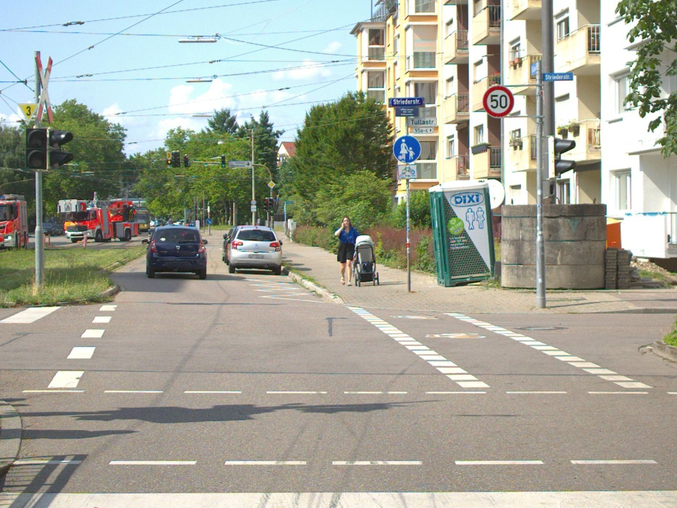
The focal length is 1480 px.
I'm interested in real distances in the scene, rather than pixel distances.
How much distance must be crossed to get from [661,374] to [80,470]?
766 centimetres

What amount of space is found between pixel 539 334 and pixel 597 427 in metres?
9.72

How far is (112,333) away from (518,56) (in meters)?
41.2

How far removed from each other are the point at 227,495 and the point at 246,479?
0.46m

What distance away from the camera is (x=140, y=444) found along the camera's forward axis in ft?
32.2

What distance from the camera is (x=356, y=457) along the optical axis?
926 centimetres

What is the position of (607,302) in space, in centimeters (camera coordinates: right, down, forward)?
(499, 90, 2753)

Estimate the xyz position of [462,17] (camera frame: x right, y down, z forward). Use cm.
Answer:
(604, -1148, 7257)

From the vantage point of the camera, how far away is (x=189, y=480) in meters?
8.61

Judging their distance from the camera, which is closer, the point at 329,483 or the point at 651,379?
the point at 329,483

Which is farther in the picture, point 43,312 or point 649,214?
point 649,214

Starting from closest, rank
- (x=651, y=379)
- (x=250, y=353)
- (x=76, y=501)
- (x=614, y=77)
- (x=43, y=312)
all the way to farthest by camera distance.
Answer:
(x=76, y=501) → (x=651, y=379) → (x=250, y=353) → (x=43, y=312) → (x=614, y=77)

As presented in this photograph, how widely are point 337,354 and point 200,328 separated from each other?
174 inches

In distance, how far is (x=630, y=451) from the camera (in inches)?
380

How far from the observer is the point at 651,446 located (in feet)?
32.3

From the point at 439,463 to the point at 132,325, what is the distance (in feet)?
42.5

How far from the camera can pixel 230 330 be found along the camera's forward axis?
2091 centimetres

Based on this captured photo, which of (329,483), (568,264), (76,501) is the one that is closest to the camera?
(76,501)

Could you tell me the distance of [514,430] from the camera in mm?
10631

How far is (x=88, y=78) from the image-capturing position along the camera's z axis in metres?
27.2

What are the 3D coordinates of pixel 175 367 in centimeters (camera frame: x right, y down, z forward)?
(-168, 116, 1527)

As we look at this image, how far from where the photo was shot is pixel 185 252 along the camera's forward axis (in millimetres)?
41873
